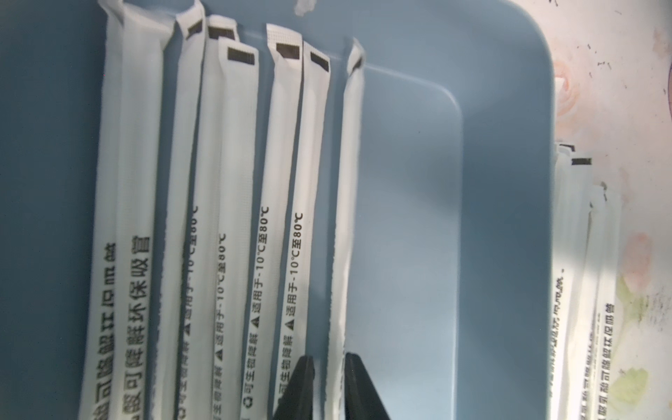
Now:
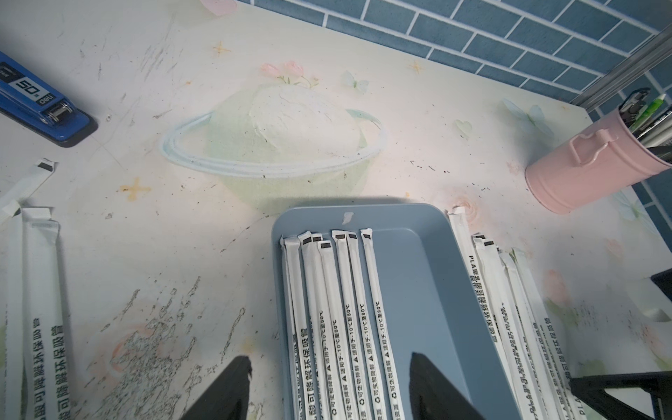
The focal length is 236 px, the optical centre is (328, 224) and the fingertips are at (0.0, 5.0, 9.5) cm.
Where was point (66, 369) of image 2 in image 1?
out of view
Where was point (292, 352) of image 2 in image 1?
[100, 282]
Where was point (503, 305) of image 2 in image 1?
[562, 273]
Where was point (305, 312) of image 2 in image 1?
[153, 199]
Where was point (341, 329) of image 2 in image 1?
[236, 257]
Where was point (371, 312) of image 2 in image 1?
[322, 238]
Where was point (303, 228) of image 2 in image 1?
out of view
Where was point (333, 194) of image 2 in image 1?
out of view
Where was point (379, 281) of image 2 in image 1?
[357, 182]
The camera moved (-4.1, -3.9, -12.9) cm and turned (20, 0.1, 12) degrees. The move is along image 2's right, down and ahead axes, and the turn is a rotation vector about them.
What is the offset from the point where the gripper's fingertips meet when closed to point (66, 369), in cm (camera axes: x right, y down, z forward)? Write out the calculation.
Same point in image 1: out of view, so can't triangulate
Depth by eye ≈ 15.8 cm
Right of the camera ≈ -17.7 cm
Down from the camera ≈ 9.1 cm
Offset = (right, down, depth) − fingertips = (-17.7, 9.1, 15.8) − (0.0, 5.0, 9.5) = (-17.7, 4.1, 6.3) cm
Is that point where the fingertips would close? no
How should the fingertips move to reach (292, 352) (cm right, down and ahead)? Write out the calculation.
Same point in image 1: (100, 282)
Lens distortion: small
Corrected for the turn = (100, 282) rotated by (-20, -0.1, -12) degrees = (80, 443)
Disparity in x = 80 − 292 = -212 px
Pixels from centre = 80 − 328 = -248 px
Depth = (focal length × move right − pixels from centre × move ahead) / disparity = (236 × (-4.1) − (-248) × (-12.9)) / (-212) = (-967.6 − 3199.2) / (-212) = -4166.8 / (-212) = 19.7 cm
Right of the camera ≈ -3.0 cm
Down from the camera ≈ 10.0 cm
Offset = (right, down, depth) − fingertips = (-3.0, 10.0, 19.7) − (0.0, 5.0, 9.5) = (-3.0, 5.0, 10.2) cm
Is that point where the fingertips would close? no
